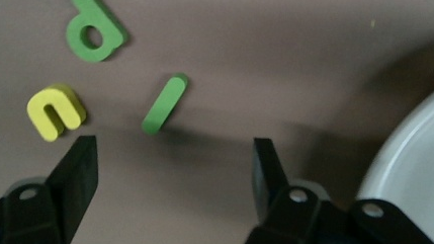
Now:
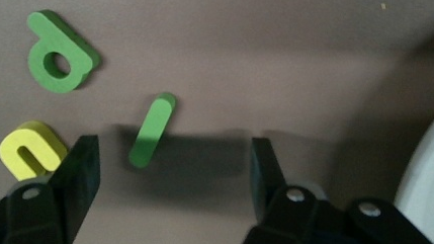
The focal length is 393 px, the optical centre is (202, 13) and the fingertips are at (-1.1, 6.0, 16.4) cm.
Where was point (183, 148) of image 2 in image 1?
[189, 123]
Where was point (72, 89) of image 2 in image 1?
[100, 60]
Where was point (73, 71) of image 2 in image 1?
[104, 44]
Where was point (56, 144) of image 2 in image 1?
[78, 107]
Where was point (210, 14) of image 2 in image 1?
[228, 11]
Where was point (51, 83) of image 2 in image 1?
[83, 52]
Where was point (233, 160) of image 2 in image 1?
[230, 138]
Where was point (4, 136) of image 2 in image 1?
[33, 93]
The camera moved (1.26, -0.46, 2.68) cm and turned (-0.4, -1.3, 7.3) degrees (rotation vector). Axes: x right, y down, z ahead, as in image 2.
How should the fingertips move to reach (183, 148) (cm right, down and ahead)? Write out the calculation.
Match in image 1: (189, 123)
Lens distortion: small
Without the rotation = (189, 123) rotated by (0.4, 1.3, -7.3) degrees = (212, 120)
Parallax in x = 212 - 183 = 29 px
Pixels from centre = 212 - 202 = 10 px
Depth = (focal length * move right - pixels from centre * move ahead) / parallax = (393 * 1.26 - 10 * 2.68) / 29 = (495.18 - 26.8) / 29 = 468.38 / 29 = 16.2 cm
Right of the camera = (x - centre x) * depth / focal length = (183 - 202) * 16.2 / 393 = -0.8 cm
Down from the camera = (y - centre y) * depth / focal length = (148 - 13) * 16.2 / 393 = 5.6 cm
From the fingertips = (right, down, depth) - fingertips = (-0.8, 5.6, 16.2) - (-1.1, 6.0, 16.4) = (0.3, -0.4, -0.2) cm
If I closed now, would that point be between the fingertips? yes
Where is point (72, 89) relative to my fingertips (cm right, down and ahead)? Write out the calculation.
Match in image 1: (100, 60)
Lens distortion: small
Without the rotation = (100, 60) rotated by (0.4, 1.3, -7.3) degrees = (116, 69)
Parallax in x = 116 - 72 = 44 px
Pixels from centre = 116 - 202 = -86 px
Depth = (focal length * move right - pixels from centre * move ahead) / parallax = (393 * 1.26 - (-86) * 2.68) / 44 = (495.18 - (-230.48)) / 44 = 725.66 / 44 = 16.5 cm
Right of the camera = (x - centre x) * depth / focal length = (72 - 202) * 16.5 / 393 = -5.5 cm
Down from the camera = (y - centre y) * depth / focal length = (89 - 13) * 16.5 / 393 = 3.2 cm
From the fingertips = (right, down, depth) - fingertips = (-5.5, 3.2, 16.5) - (-1.1, 6.0, 16.4) = (-4.4, -2.8, 0.1) cm
If I closed now, would that point be between the fingertips? no
